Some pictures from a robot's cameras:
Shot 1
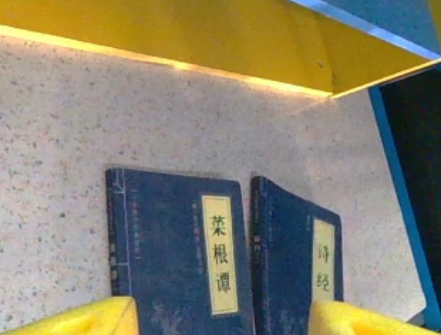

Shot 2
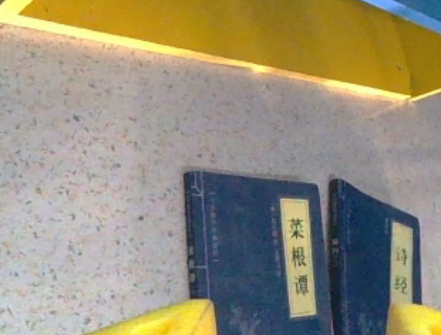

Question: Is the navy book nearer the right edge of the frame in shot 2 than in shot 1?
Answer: Yes.

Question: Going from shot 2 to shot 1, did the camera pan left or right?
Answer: Right.

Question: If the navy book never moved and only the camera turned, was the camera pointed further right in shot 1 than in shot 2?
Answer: Yes.

